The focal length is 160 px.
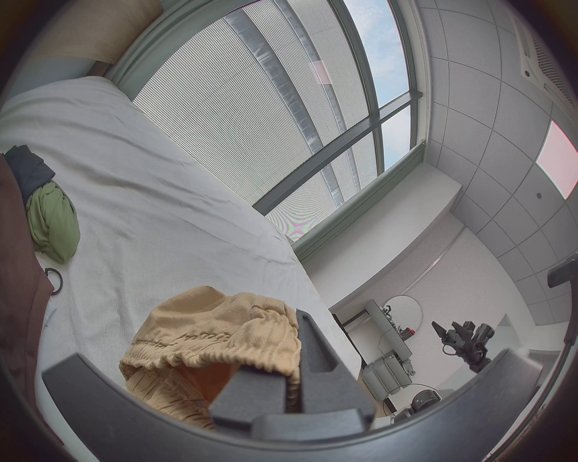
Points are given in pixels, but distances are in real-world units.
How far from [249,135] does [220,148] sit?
0.794 feet

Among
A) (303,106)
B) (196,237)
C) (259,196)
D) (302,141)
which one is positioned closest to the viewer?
(196,237)

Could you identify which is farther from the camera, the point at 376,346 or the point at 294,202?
the point at 376,346

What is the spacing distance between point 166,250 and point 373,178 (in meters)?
2.409

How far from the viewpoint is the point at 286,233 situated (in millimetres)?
1906

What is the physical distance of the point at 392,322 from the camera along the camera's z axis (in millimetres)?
1783

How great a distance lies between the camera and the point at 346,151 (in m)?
1.494

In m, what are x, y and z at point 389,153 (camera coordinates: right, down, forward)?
(1.436, -1.102, 1.850)

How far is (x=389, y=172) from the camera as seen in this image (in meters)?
1.829

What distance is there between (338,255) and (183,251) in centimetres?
202.2

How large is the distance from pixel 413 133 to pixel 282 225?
8.099 ft

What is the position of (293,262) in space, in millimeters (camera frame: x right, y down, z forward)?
(38, 257, 1274)

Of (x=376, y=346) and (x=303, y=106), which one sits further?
(x=376, y=346)

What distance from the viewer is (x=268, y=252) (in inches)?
36.43

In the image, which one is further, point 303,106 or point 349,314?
point 349,314

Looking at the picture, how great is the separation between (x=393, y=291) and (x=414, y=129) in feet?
8.509

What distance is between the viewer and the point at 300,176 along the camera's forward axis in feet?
4.751

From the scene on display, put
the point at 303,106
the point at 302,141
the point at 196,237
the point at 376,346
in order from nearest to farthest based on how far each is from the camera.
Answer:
the point at 196,237 < the point at 303,106 < the point at 302,141 < the point at 376,346

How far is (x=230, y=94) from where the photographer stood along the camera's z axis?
0.805 meters

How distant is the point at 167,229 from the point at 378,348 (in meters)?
3.019

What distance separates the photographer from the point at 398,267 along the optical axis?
2.254m

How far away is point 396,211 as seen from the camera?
1.976 meters

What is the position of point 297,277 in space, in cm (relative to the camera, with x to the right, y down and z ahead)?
(6.5, 33.0, 108.2)
